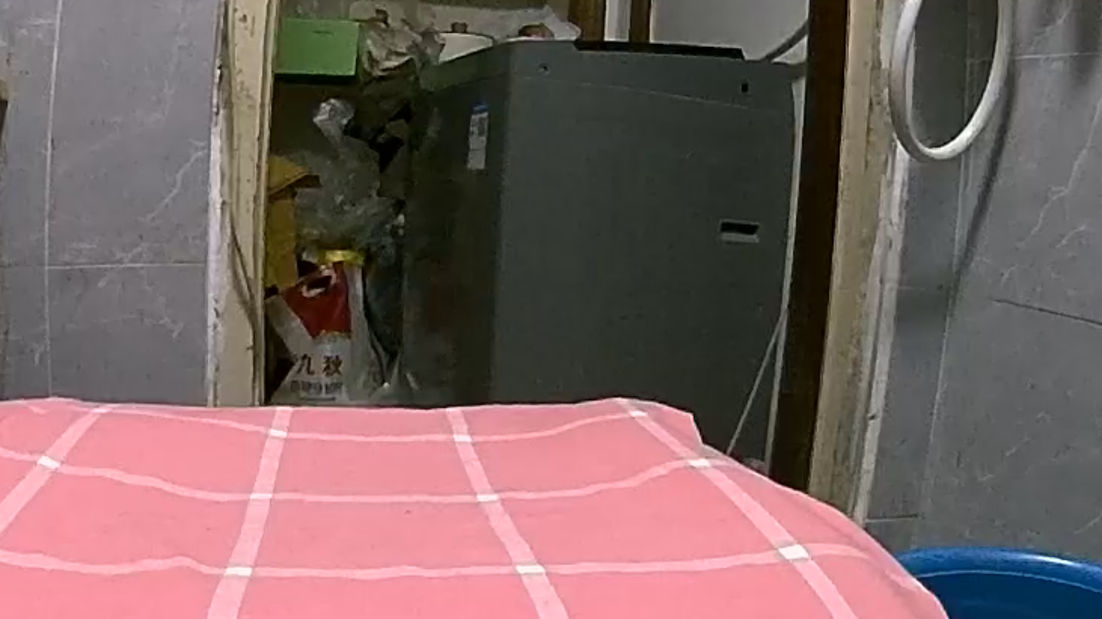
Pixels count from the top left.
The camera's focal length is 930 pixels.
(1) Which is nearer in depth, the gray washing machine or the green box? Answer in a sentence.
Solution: The closer one is the gray washing machine.
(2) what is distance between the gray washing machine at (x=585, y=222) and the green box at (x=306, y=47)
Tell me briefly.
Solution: roughly 930 mm
